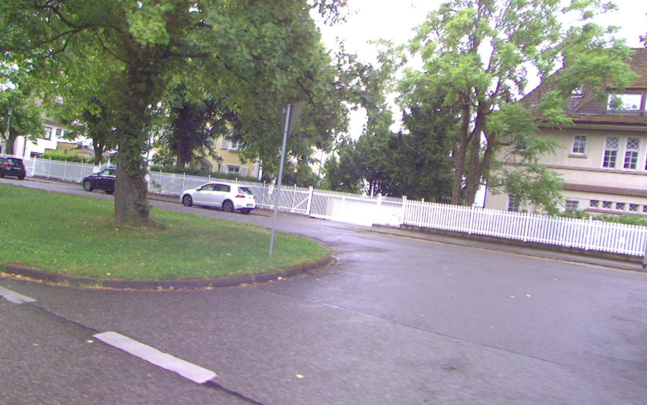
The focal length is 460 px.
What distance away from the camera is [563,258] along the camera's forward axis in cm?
1895

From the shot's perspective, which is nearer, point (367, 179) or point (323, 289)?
point (323, 289)

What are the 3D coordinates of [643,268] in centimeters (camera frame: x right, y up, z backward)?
(1169, -235, -1815)

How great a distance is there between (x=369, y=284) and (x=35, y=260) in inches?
221

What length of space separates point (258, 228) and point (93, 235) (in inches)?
242

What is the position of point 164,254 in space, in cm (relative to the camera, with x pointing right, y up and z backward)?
(-297, -94, -843)

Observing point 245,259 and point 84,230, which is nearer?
point 245,259

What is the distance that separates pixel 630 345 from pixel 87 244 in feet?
28.7

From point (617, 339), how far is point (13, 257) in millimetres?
9046

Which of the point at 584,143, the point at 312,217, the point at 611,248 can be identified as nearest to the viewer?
the point at 611,248

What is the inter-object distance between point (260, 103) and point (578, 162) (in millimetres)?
22524

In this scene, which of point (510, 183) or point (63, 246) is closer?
point (63, 246)

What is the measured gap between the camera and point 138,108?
10590mm

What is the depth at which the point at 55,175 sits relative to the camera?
35897 mm

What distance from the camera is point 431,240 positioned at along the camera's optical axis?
20687 mm

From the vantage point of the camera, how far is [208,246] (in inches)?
382

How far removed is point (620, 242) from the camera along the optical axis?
2081 cm

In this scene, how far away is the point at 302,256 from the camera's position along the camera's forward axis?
33.1 feet

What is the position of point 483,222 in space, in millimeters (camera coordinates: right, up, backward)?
(7586, -932, -22952)

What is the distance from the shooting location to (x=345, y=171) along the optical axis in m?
37.8

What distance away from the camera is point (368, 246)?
45.7ft

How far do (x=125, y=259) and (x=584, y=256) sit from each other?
19.7 meters

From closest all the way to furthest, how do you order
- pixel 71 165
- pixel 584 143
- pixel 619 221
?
pixel 619 221 → pixel 584 143 → pixel 71 165
